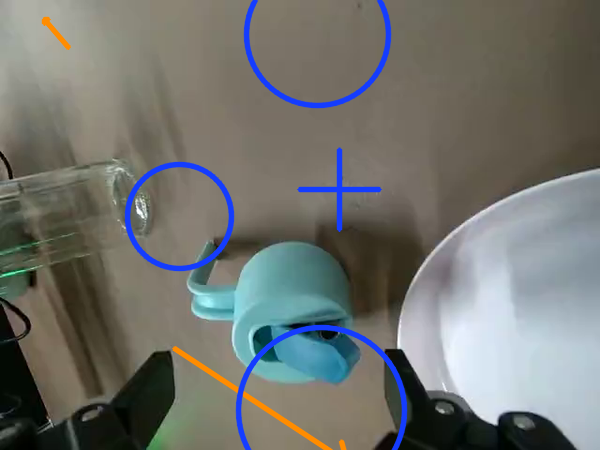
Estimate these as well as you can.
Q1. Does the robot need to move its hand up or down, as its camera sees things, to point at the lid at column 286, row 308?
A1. Up, in the camera frame.

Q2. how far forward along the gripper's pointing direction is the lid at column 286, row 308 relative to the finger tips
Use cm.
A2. Around 1.1 centimeters to go.

